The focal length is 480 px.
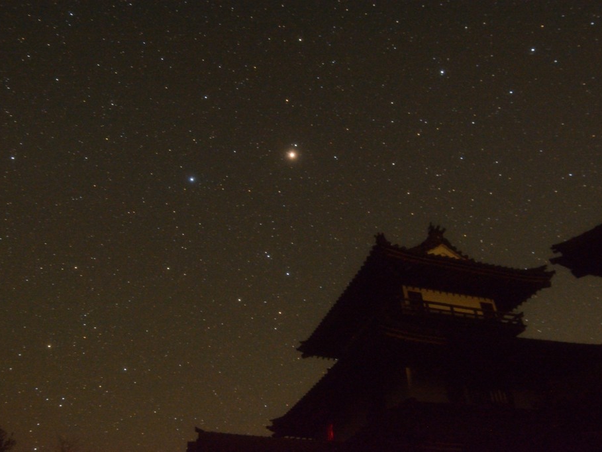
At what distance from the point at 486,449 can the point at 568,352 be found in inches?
330

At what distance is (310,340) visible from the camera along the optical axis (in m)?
25.3

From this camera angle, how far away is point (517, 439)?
1055cm

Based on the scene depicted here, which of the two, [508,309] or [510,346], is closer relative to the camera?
[510,346]

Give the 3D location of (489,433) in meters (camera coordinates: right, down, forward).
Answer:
(5.76, 6.33, 14.92)

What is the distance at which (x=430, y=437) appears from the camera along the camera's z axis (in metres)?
14.8

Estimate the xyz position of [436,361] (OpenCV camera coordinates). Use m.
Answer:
(4.90, 4.91, 17.62)

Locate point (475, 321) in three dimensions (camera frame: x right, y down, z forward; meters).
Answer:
(6.77, 3.72, 18.90)

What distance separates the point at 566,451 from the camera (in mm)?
8199

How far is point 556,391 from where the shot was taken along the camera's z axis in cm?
864

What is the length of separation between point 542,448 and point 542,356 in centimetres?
1062

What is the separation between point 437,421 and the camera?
15.3 metres

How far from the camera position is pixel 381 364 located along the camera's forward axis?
59.3ft

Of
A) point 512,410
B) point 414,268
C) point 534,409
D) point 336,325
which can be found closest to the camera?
point 534,409

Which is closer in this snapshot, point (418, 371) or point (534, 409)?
point (534, 409)

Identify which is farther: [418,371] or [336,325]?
[336,325]

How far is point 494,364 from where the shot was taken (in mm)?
17846

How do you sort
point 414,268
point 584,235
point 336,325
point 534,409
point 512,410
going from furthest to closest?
point 336,325, point 414,268, point 512,410, point 534,409, point 584,235

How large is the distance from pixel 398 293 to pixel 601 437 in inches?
487

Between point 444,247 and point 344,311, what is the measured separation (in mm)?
5633

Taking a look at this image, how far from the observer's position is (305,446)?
16.3 meters

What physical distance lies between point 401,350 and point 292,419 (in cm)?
907

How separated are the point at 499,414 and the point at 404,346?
11.7 ft
